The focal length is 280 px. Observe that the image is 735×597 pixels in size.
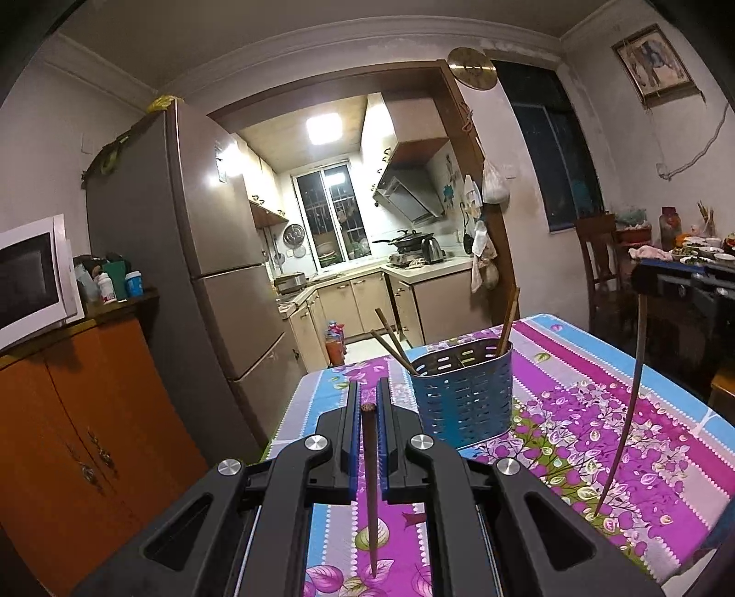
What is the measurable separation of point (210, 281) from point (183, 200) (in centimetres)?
28.9

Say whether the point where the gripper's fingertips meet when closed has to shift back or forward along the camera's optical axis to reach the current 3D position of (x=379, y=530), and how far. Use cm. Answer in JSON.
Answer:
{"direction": "forward", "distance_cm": 14.5}

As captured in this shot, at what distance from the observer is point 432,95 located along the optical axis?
147.8 centimetres

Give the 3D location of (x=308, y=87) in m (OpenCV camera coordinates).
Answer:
(-0.340, -1.312, 1.232)

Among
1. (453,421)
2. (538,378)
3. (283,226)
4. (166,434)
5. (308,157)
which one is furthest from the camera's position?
(283,226)

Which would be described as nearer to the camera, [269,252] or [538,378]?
[538,378]

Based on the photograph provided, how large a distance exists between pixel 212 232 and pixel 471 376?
3.039 feet

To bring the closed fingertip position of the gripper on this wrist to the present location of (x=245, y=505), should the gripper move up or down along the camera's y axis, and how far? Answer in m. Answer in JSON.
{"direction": "down", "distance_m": 0.021}

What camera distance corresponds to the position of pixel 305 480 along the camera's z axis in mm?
66

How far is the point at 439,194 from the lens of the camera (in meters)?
2.222

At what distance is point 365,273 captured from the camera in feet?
10.502

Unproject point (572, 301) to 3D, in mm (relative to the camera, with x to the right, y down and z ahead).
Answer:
(1428, -76, 1579)

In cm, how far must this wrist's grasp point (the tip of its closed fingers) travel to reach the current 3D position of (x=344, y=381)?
60.8

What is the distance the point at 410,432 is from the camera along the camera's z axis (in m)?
0.088

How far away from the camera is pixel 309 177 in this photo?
3.424 metres

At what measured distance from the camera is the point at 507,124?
4.313 ft

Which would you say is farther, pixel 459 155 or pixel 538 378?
pixel 459 155

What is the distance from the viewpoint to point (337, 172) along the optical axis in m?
3.452

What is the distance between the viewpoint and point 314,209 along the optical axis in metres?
3.532

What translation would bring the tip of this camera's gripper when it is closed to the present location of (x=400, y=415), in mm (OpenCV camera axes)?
(13, 2, -34)

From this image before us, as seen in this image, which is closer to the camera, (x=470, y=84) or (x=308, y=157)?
(x=470, y=84)

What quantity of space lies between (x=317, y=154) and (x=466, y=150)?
2.250 m

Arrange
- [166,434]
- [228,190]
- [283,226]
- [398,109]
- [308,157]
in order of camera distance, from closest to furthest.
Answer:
[166,434], [228,190], [398,109], [308,157], [283,226]

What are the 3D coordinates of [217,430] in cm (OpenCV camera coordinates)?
(-55.4, 43.6, 88.2)

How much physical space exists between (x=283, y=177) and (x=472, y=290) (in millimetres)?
2927

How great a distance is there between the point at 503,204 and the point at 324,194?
8.720ft

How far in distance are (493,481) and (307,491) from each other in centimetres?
5.2
